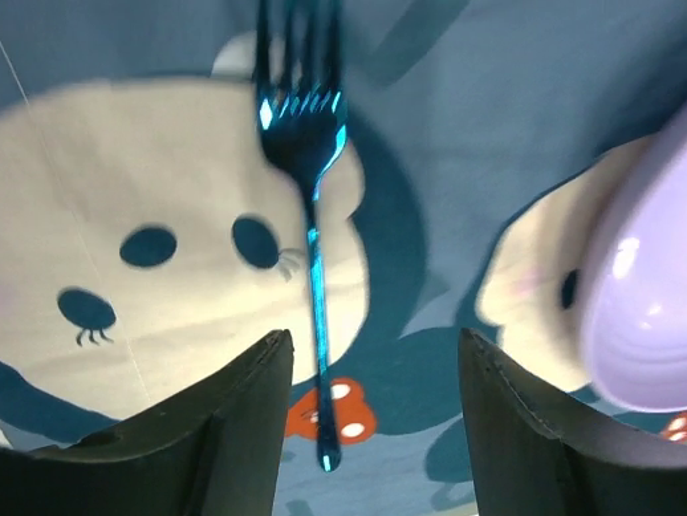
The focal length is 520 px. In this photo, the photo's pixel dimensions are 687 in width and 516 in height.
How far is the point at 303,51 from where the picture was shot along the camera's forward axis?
13.1cm

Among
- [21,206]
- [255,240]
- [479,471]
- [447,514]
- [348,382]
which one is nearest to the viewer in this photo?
[479,471]

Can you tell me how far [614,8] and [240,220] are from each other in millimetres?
123

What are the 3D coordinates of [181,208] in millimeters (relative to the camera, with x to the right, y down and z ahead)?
(-46, -14, 149)

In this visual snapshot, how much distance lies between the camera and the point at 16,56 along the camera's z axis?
12.0 centimetres

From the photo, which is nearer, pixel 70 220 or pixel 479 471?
pixel 479 471

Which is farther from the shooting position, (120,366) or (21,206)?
(120,366)

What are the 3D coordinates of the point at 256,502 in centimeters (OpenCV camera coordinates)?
(-1.8, 5.0, 10.6)

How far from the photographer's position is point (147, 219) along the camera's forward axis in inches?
5.84

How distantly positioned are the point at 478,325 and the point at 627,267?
0.211 feet

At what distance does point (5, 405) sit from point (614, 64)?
0.735ft

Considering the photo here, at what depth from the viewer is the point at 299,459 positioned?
0.237 m

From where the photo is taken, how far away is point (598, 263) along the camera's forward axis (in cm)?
17.2

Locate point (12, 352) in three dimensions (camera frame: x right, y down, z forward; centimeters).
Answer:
(-10.3, 2.9, 16.4)

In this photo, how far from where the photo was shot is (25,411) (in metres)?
0.180

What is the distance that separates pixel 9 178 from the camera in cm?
13.4

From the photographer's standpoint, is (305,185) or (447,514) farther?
(447,514)

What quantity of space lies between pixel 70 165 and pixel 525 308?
0.167m

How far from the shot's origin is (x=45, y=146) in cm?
13.1

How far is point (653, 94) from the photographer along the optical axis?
162 millimetres

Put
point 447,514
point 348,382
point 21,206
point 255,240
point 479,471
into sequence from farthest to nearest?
1. point 447,514
2. point 348,382
3. point 255,240
4. point 21,206
5. point 479,471

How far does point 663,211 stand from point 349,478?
18.7 cm

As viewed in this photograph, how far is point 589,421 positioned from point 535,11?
0.111m
